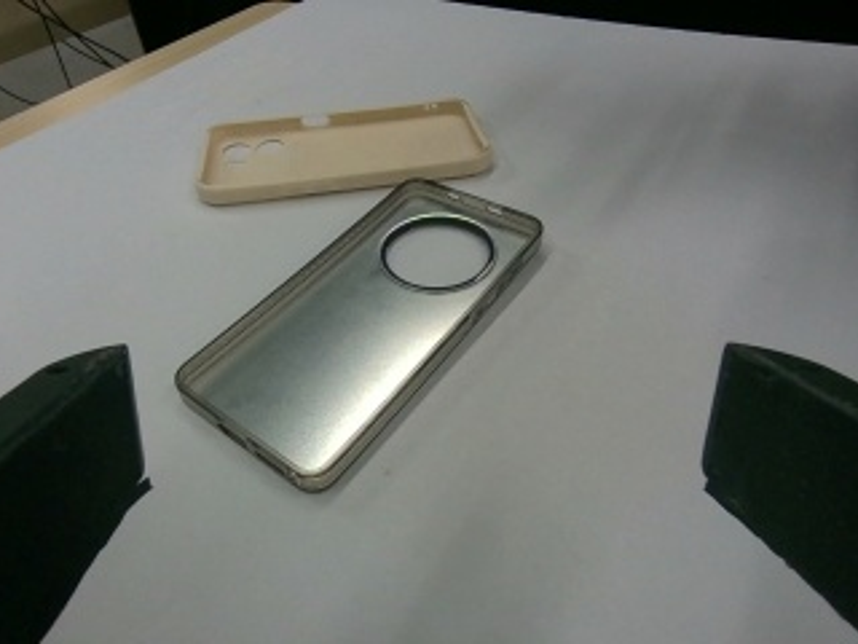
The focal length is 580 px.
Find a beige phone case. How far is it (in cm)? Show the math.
Pixel: (344, 148)
Opposite edges: (203, 167), (482, 136)
Span in pixels = √((482 − 203)² + (167 − 136)²) = 281 px
Actual span ≈ 17.0 cm
Depth = focal length × actual span ÷ span in pixels = 580 × 17.0 ÷ 281 = 35.1 cm
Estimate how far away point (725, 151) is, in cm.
33.7
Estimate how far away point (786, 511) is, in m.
0.07
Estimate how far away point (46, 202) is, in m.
0.34
